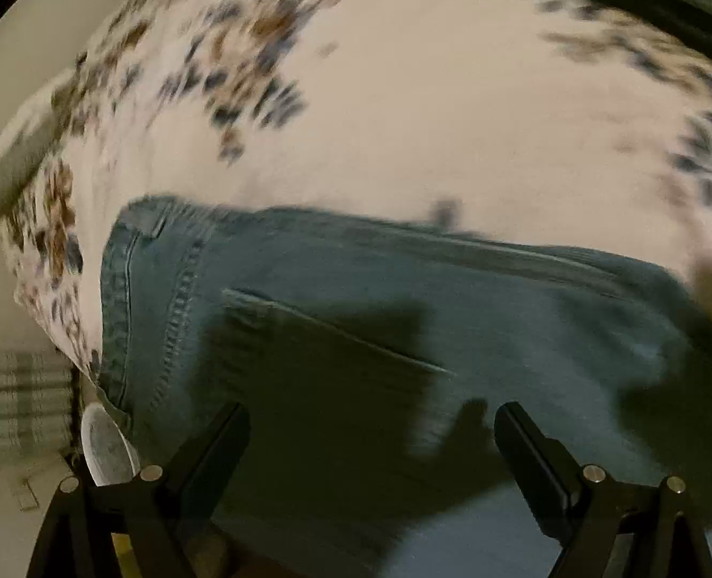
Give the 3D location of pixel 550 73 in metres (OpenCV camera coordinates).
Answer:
(0.111, -0.130, 0.134)

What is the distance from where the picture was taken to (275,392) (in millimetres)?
153

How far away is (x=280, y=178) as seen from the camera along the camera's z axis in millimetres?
174

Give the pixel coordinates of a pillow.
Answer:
(14, 162)

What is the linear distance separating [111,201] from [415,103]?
25.9cm

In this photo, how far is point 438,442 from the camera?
0.414 feet

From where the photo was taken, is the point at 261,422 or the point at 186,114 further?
the point at 186,114

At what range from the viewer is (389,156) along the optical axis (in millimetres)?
156

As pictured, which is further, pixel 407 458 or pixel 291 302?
pixel 291 302

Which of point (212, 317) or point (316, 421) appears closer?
point (316, 421)

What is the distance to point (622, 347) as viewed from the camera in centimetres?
10.4

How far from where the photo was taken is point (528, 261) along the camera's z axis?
12.5 cm

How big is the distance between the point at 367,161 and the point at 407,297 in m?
0.07

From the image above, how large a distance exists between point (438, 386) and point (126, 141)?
320mm

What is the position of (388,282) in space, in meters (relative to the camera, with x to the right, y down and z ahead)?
(0.014, -0.003, 0.142)

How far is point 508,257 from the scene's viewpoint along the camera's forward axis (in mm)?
128

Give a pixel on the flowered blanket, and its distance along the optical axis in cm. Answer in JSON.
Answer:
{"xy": [422, 109], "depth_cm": 15.2}

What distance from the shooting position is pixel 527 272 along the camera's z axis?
0.407ft

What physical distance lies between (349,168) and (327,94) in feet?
0.18
